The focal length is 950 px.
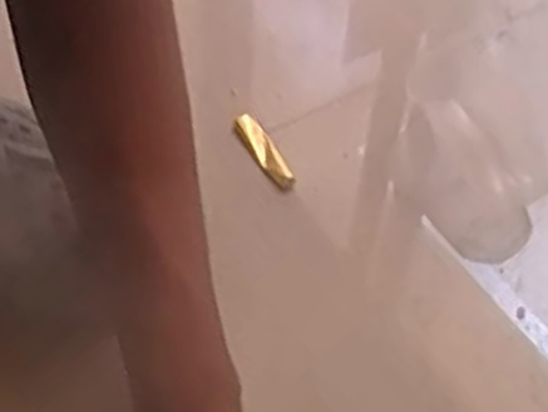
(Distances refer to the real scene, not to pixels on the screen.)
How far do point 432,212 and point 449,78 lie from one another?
0.08 metres

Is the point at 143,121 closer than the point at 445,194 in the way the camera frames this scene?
Yes

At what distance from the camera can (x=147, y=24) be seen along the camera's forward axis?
41.9 cm

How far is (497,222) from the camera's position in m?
0.55

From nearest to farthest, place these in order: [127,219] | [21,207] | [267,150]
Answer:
[127,219], [21,207], [267,150]

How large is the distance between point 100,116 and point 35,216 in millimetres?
81

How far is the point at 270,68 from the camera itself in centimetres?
59.5

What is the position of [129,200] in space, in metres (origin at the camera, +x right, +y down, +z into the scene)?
(-0.063, -0.003, 0.417)

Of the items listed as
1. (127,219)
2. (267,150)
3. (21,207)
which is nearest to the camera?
(127,219)

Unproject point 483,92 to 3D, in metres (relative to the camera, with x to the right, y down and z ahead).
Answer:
(0.120, -0.065, 0.552)

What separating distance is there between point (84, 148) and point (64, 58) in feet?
0.13

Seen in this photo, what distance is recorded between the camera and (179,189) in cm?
42.3

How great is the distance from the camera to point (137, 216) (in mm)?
416

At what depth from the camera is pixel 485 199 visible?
555 millimetres

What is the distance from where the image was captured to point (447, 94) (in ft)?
1.85

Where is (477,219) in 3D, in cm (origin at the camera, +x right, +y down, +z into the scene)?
(11.9, 0.8, 56.0)

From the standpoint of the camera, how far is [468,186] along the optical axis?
0.56 metres

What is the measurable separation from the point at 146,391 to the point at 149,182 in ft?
0.30

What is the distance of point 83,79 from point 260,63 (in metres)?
0.19

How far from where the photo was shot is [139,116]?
42.0 centimetres

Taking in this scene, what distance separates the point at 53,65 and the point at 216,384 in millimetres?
158

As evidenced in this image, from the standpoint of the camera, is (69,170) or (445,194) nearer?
(69,170)
